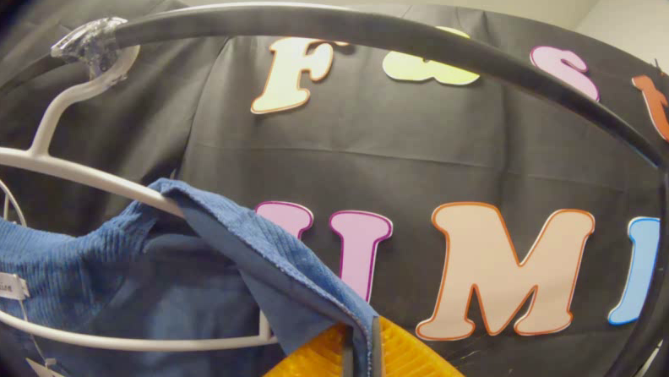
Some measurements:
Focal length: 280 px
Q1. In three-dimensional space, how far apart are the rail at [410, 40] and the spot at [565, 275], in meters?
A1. 0.546 m

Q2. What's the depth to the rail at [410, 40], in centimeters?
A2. 9.0 cm

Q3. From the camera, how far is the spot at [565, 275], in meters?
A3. 0.346 m

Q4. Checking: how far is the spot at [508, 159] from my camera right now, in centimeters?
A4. 44.0 cm

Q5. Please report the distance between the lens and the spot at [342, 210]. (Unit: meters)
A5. 0.507 m

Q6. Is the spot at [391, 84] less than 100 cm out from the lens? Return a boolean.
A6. true

